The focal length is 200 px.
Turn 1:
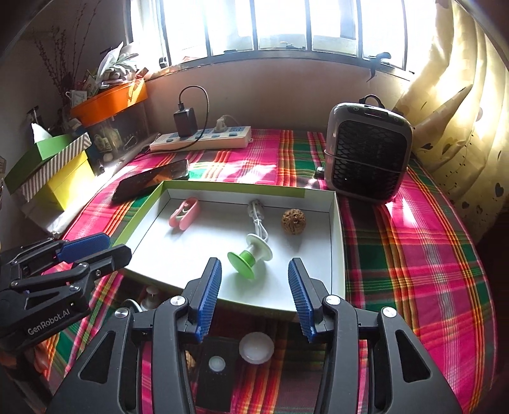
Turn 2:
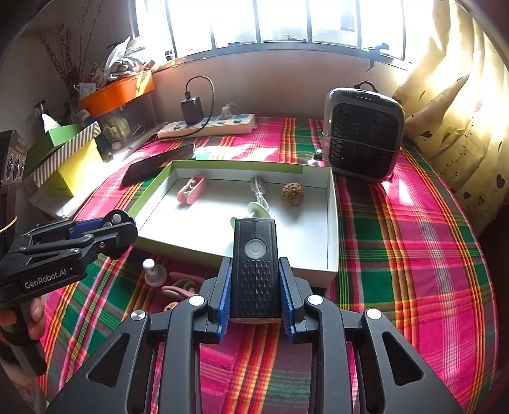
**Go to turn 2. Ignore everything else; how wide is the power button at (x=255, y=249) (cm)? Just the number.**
1.3

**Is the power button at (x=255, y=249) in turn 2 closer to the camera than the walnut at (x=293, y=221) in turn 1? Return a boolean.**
true

